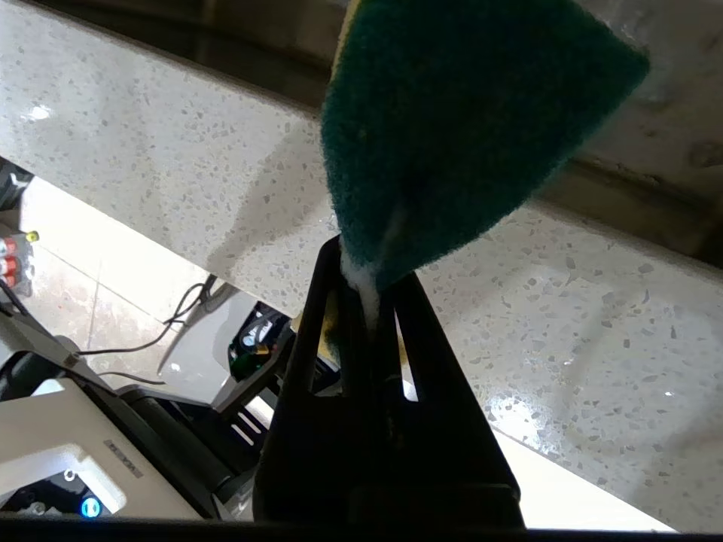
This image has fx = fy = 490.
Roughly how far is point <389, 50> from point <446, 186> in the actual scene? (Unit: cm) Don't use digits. three centimetres
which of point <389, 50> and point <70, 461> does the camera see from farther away point <70, 461>
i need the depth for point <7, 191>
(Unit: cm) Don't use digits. one hundred fifty centimetres
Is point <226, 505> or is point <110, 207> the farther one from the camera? point <226, 505>
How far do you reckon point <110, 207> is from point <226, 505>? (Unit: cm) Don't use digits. twenty-nine centimetres
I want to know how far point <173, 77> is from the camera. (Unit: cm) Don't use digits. twenty-four centimetres
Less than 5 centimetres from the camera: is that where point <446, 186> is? no
